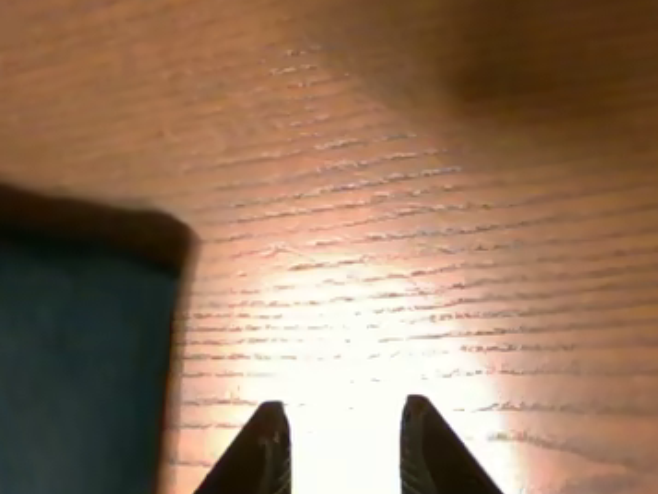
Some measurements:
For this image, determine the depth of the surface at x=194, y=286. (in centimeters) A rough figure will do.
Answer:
That's 19 cm.
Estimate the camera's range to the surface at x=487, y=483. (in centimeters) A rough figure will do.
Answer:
Estimated at 7 cm.
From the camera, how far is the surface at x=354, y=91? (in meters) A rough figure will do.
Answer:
It's about 0.16 m away.
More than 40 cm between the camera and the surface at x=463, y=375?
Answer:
No.
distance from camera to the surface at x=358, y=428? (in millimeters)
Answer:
Roughly 186 mm from the viewpoint.
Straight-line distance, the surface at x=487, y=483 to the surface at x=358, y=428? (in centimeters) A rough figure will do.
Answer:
About 12 cm apart.
